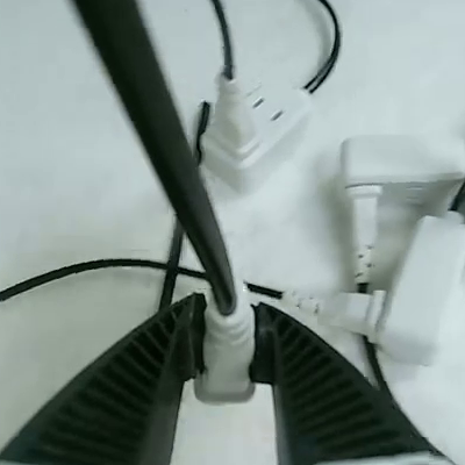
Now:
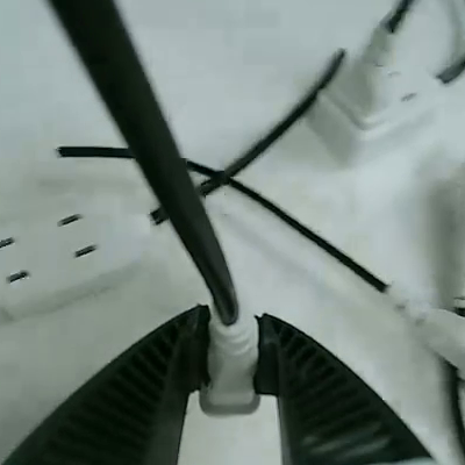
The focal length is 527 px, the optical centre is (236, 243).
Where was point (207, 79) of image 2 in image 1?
[111, 155]
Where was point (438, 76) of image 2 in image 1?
[305, 86]
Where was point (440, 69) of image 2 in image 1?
[307, 78]
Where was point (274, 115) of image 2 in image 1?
hidden
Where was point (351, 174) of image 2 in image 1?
[251, 197]
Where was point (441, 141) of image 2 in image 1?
[323, 142]
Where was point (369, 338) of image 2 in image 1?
hidden
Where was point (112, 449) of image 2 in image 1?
on the gripper
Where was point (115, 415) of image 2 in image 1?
on the gripper
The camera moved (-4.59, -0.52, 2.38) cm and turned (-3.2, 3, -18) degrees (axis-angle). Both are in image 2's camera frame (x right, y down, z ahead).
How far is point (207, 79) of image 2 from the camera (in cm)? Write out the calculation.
Same point in image 1: (111, 155)
Lens distortion: small
Without the rotation = (111, 155) rotated by (3.2, -3, 18) degrees = (119, 84)
Disparity in x = 119 - 207 = -88 px
Pixels from centre = 119 - 236 = -117 px
Depth = (focal length * move right - pixels from centre * move ahead) / disparity = (527 * (-4.59) - (-117) * 2.38) / (-88) = (-2418.93 - (-278.46)) / (-88) = -2140.47 / (-88) = 24.3 cm
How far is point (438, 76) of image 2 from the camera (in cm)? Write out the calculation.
Same point in image 1: (305, 86)
Lens distortion: small
Without the rotation = (305, 86) rotated by (3.2, -3, 18) degrees = (329, 80)
Disparity in x = 329 - 438 = -109 px
Pixels from centre = 329 - 236 = 93 px
Depth = (focal length * move right - pixels from centre * move ahead) / disparity = (527 * (-4.59) - 93 * 2.38) / (-109) = (-2418.93 - 221.34) / (-109) = -2640.27 / (-109) = 24.2 cm
